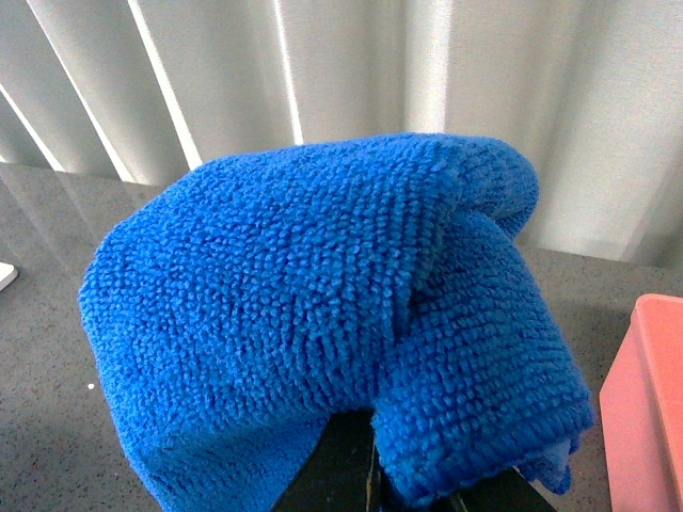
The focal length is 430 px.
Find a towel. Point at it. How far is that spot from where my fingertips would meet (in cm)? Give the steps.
Where the fingertips would meet: pixel (375, 356), depth ≈ 10.0 cm
Towel: pixel (300, 285), depth ≈ 7.0 cm
Forward = object depth - fingertip depth = 7.0 - 10.0 = -3.0 cm
Right of the fingertips ≈ -1.5 cm
Down from the fingertips ≈ -1.8 cm
Distance = √(forward² + right² + down²) = √((-3.0)² + (-1.5)² + (-1.8)²) = 3.8 cm
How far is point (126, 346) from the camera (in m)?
0.08
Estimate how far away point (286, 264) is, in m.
0.07
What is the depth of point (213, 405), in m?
0.07
